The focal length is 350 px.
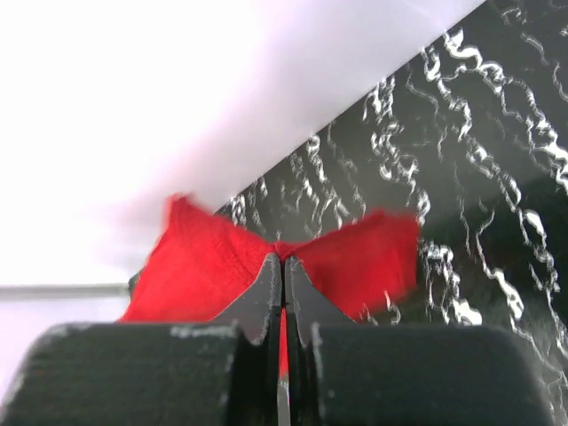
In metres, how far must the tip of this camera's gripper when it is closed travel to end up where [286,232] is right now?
0.473

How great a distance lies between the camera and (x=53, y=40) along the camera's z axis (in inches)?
13.35

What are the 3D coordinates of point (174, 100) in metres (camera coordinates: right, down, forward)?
(-0.149, -0.153, 0.455)

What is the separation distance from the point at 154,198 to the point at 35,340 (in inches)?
20.33

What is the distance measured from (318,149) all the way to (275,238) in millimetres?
176

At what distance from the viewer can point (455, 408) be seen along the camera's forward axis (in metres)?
0.029

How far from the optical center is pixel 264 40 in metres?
0.412

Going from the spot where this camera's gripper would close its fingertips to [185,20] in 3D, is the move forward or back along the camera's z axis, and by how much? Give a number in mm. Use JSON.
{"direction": "forward", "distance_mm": 212}

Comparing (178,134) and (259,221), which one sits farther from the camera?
(259,221)

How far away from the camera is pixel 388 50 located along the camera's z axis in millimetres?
482

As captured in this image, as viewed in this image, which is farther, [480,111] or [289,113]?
[289,113]

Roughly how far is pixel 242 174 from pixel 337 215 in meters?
0.218

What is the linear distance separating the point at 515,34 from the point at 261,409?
0.519 metres

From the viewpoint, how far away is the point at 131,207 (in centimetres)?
66.2

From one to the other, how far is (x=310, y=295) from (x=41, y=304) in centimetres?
101.5

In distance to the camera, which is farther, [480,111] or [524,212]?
[480,111]

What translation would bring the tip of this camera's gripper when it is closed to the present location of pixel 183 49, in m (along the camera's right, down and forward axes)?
(-0.116, -0.209, 0.241)

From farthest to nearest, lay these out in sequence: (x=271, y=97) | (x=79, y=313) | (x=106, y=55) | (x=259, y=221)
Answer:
1. (x=79, y=313)
2. (x=259, y=221)
3. (x=271, y=97)
4. (x=106, y=55)

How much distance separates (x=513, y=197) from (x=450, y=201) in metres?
0.069

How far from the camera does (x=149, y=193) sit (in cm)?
63.7

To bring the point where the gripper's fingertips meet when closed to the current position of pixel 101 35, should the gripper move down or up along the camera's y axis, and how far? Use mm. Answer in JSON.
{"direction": "up", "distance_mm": 204}

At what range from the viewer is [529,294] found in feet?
1.217

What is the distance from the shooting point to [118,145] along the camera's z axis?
50.1 centimetres

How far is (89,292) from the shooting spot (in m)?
0.958

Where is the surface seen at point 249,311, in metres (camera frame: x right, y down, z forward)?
(-0.009, 0.024, 0.087)

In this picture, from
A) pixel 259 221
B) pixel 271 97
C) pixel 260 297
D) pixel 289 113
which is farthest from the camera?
pixel 259 221

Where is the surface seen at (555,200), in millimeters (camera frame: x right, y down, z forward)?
(286, -18, 367)
